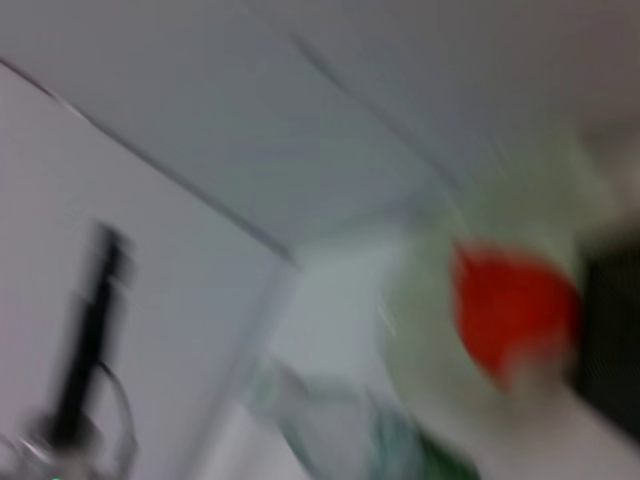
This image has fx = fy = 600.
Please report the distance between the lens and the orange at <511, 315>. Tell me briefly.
From the lens, the orange at <511, 315> is about 41.0 cm away.
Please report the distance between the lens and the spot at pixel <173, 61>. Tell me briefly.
From the lens, the spot at pixel <173, 61> is about 60.9 cm away.
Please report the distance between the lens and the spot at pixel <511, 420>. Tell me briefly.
From the lens, the spot at pixel <511, 420> is about 42.7 cm away.
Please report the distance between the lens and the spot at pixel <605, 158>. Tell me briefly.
From the lens, the spot at pixel <605, 158> is about 47.7 cm away.
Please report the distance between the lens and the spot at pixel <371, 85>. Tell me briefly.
From the lens, the spot at pixel <371, 85> is about 51.8 cm away.
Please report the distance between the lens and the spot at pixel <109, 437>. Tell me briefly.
From the lens, the spot at pixel <109, 437> is about 80.1 cm away.
